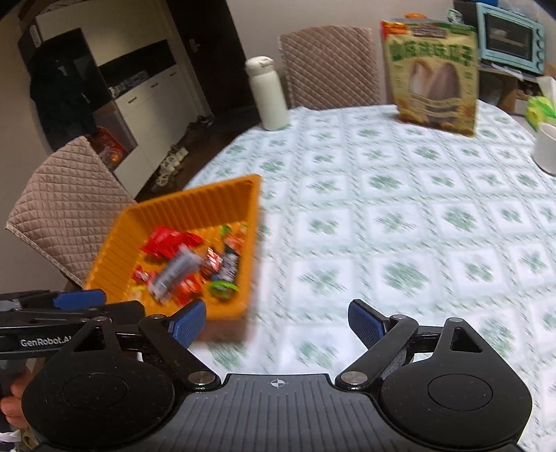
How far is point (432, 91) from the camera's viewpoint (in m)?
0.394

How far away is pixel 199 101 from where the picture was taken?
2778 mm

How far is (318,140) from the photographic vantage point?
20.16 inches

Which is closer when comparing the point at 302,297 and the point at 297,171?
the point at 302,297

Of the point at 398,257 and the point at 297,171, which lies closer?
the point at 398,257

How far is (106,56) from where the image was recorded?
1.397m

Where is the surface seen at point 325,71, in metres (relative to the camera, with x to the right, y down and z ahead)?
(0.215, -0.770, 0.988)

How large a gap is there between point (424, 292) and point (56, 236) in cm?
91.4

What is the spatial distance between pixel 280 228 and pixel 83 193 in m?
0.763

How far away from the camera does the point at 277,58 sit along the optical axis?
114.9 cm

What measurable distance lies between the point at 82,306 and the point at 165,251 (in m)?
0.190

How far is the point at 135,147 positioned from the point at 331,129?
2.019 meters

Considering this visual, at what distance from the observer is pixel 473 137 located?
413mm

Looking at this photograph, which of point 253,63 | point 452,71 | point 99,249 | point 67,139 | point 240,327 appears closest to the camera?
point 240,327

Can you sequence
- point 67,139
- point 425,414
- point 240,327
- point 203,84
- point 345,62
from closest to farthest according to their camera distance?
point 425,414, point 240,327, point 345,62, point 67,139, point 203,84

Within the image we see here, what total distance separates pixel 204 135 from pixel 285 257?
275.2cm

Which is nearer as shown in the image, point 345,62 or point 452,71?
point 452,71

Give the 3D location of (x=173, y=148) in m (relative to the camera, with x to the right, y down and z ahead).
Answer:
(-1.061, -0.943, 2.393)

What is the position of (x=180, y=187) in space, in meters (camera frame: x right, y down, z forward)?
(-0.818, -0.443, 2.053)

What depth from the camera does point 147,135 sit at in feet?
6.700

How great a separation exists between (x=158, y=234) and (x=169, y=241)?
0.105 ft

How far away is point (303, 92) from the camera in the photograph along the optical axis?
3.541 feet

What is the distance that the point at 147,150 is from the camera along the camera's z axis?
6.785 feet
